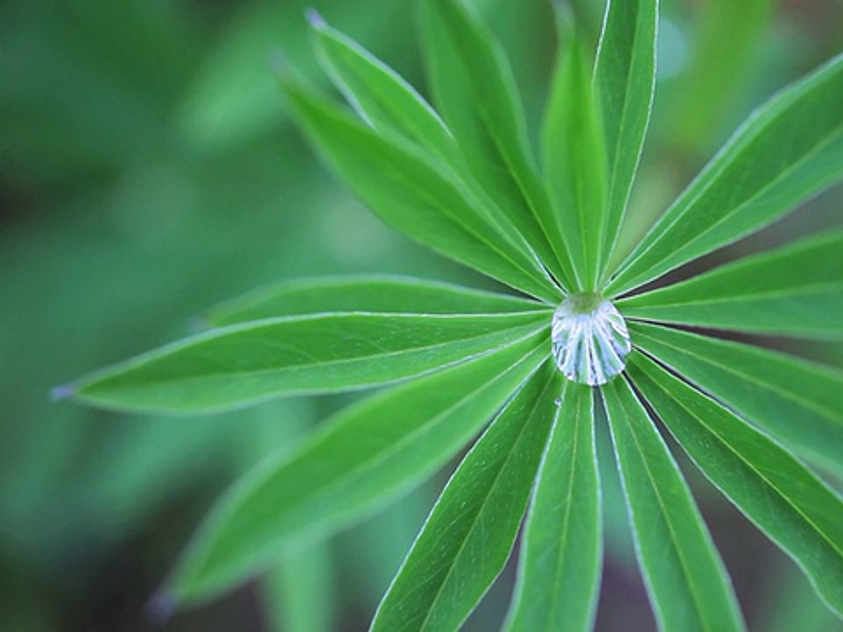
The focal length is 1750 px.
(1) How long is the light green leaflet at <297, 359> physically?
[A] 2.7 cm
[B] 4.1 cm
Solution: B
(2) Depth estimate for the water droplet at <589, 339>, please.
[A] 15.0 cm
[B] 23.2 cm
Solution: A
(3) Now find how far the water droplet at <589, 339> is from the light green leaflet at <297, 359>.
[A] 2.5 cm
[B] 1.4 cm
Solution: A
